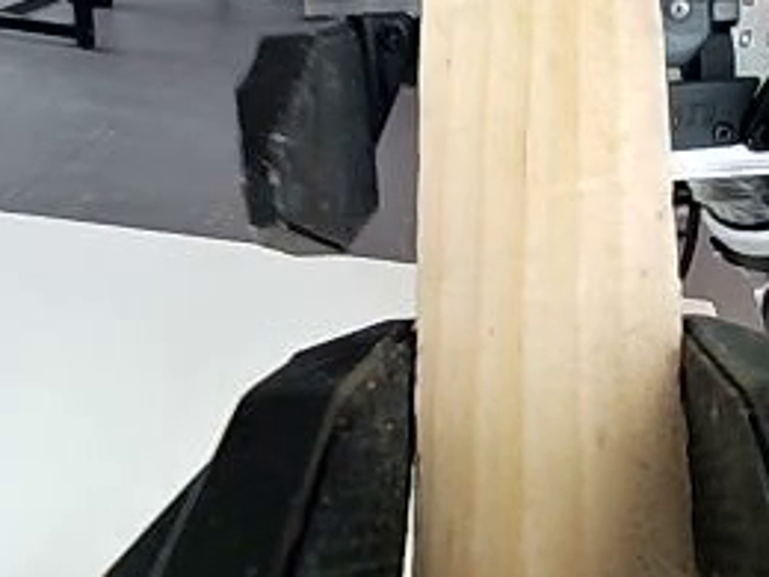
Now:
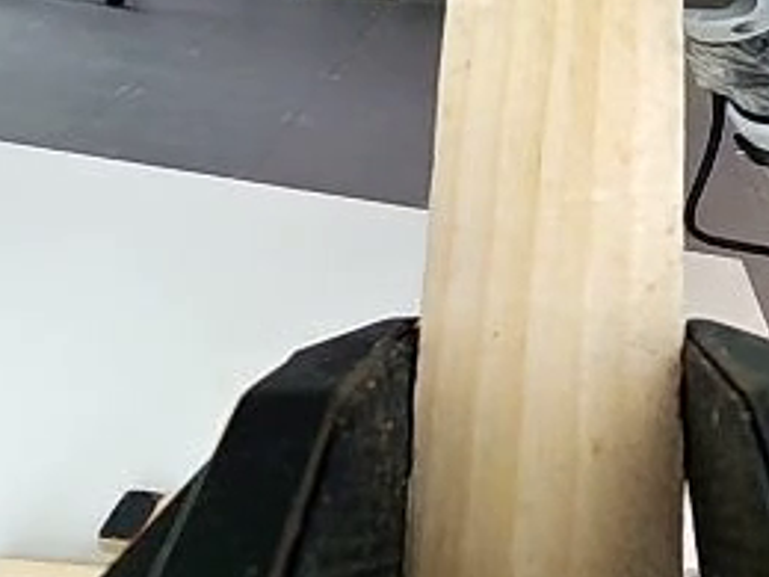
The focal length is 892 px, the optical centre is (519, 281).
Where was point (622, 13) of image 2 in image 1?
moved
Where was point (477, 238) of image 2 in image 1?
moved
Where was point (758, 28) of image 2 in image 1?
moved
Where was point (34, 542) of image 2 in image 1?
out of view
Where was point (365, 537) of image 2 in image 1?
on the gripper
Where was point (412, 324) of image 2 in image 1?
on the gripper
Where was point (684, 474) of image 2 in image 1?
on the gripper
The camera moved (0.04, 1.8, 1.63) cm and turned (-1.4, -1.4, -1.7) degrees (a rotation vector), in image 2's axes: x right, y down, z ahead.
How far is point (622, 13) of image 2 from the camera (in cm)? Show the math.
Match in image 1: it moved, so can't triangulate
Estimated depth ≈ 10.7 cm
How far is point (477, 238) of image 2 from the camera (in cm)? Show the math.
Match in image 1: it moved, so can't triangulate
Estimated depth ≈ 9.8 cm
